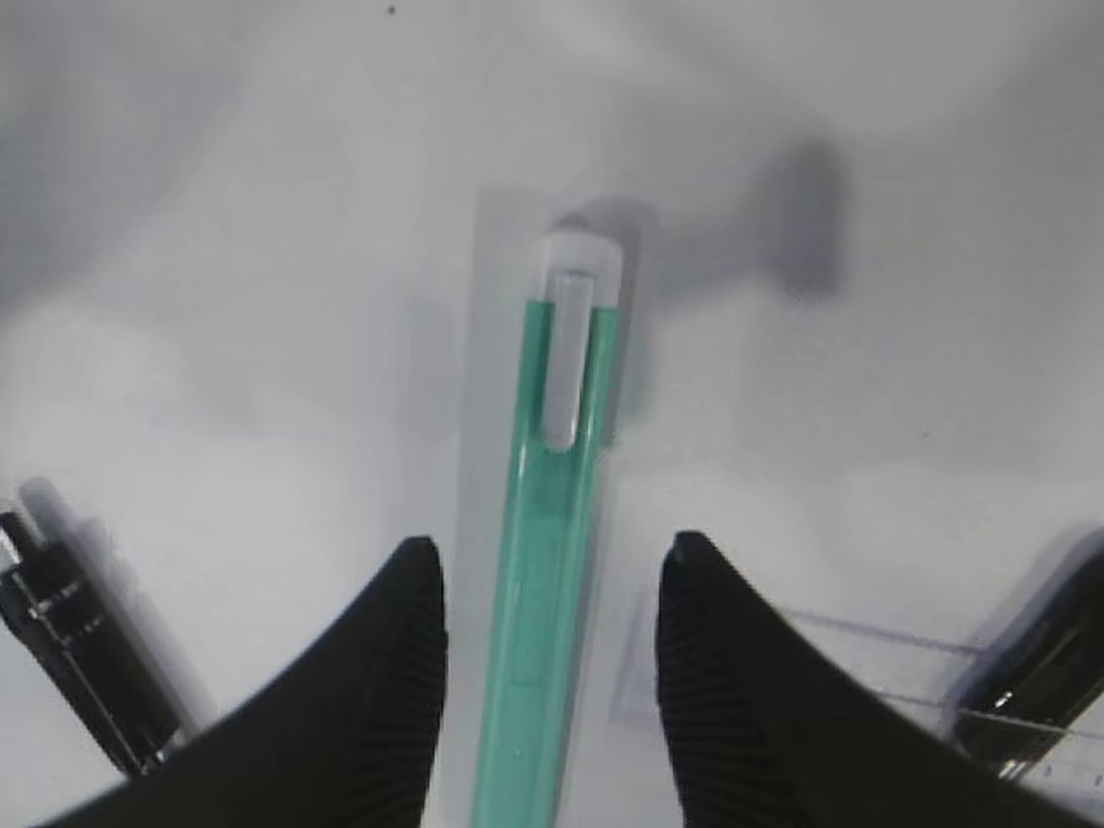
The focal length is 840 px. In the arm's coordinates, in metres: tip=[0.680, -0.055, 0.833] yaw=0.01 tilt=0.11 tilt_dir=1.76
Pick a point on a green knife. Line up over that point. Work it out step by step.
Green knife: at (549, 571)
Where the gripper would land: (547, 480)
Error right in the picture ≈ 0.001 m
Error up in the picture ≈ -0.017 m
Picture right, in the arm's axes = (cos(yaw), sin(yaw)) = (cos(0.01), sin(0.01)) = (1.000, 0.010)
Picture up, in the arm's axes = (-sin(yaw), cos(yaw)) = (-0.010, 1.000)
Move = error right × picture right + error up × picture up = 0.001 × (1.000, 0.010) + (-0.017) × (-0.010, 1.000) = (0.001, -0.017) m
New position = tip + move = (0.680, -0.055) + (0.001, -0.017) = (0.681, -0.072) m
Length of the move = √(0.001² + (-0.017)²) = 0.017 m
Lined up before moving (within 0.02 m)? 0.017 < 0.02, so yes
